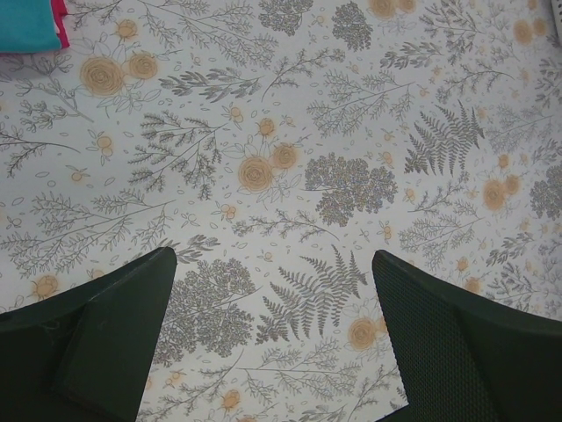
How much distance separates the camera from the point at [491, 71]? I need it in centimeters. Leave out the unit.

51.0

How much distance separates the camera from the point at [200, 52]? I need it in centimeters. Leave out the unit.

37.0

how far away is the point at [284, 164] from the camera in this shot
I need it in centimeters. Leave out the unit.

39.9

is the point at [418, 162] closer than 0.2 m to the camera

No

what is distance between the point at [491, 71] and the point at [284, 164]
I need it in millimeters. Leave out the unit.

367

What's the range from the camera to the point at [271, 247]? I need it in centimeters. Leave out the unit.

39.2

